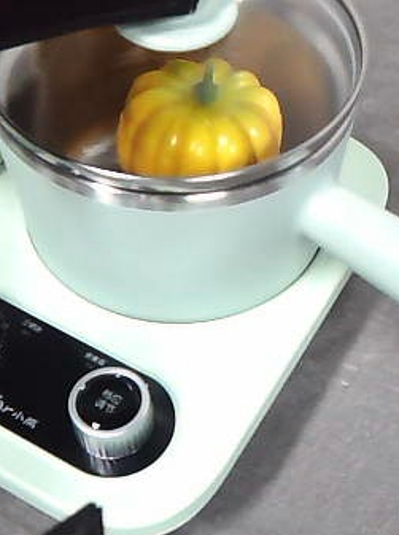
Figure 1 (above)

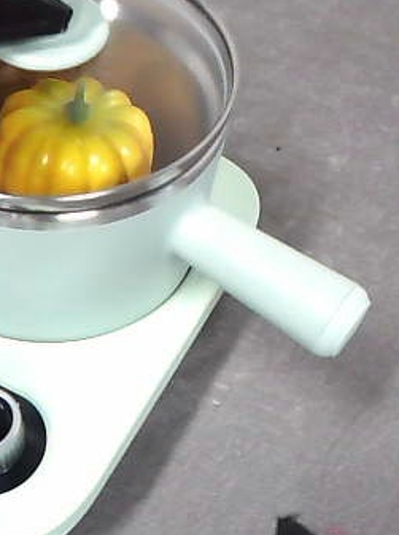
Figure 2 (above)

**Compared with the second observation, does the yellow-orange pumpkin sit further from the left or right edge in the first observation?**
left

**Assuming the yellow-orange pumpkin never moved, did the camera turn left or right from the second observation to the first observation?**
left

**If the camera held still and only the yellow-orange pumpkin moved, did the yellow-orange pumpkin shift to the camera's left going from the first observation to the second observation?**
yes

